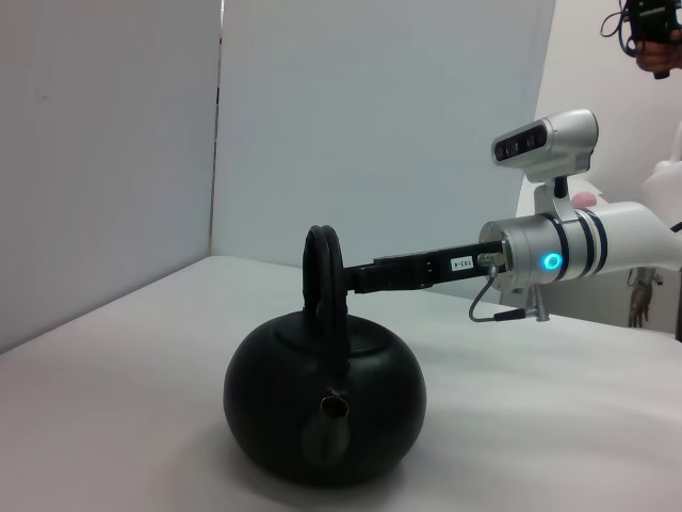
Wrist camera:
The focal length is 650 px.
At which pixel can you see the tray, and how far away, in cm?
No tray in this image.
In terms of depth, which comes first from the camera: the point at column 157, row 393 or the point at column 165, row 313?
The point at column 157, row 393.
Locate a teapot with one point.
column 321, row 395
